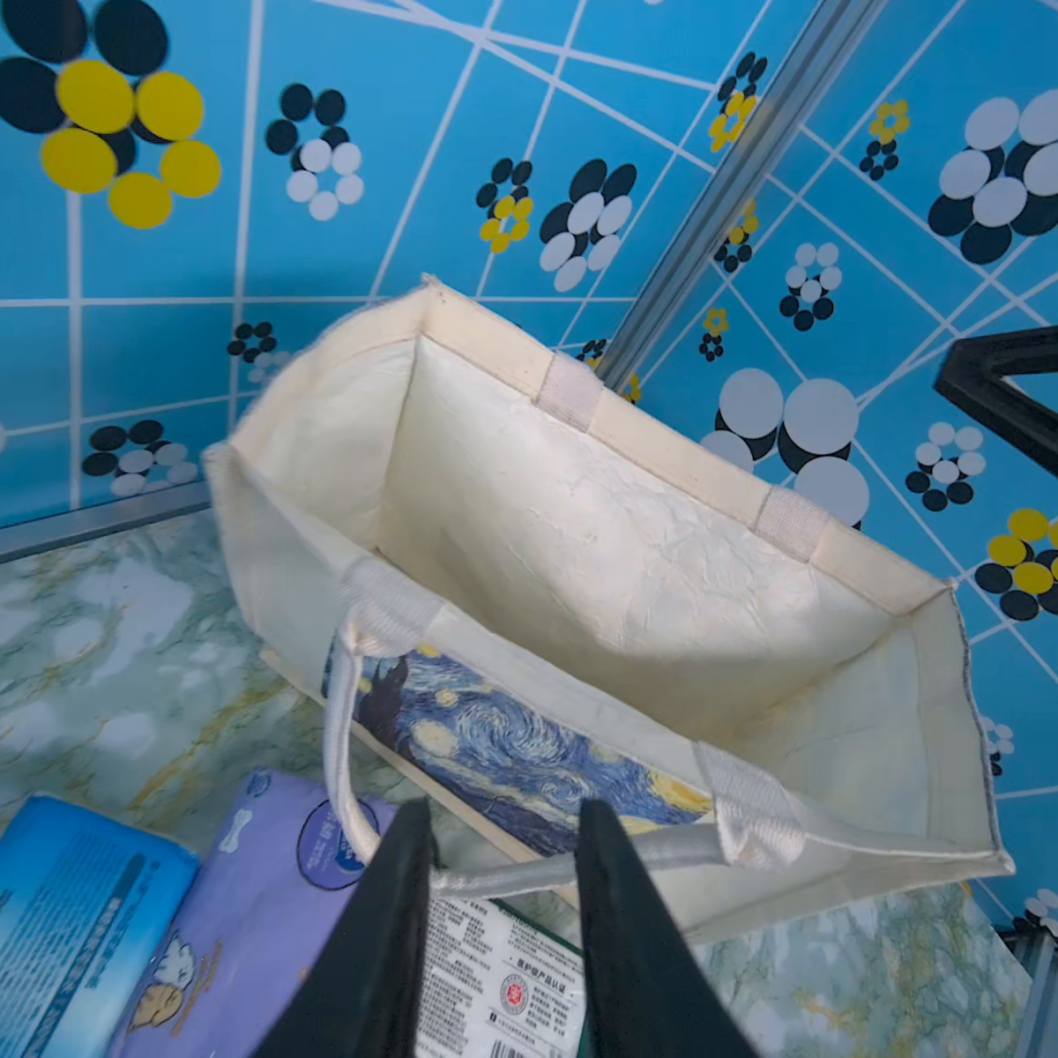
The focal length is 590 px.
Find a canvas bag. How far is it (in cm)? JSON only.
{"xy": [584, 614], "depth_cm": 39.5}
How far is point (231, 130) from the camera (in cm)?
34.9
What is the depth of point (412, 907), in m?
0.081
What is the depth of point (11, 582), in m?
0.409
